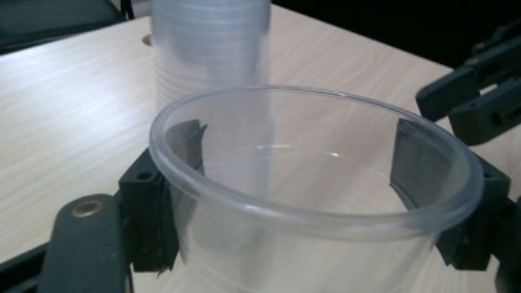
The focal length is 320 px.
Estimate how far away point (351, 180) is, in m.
0.144
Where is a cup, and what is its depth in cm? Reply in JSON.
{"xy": [320, 198], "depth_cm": 15.5}
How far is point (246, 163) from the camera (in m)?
0.142
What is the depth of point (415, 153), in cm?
10.2
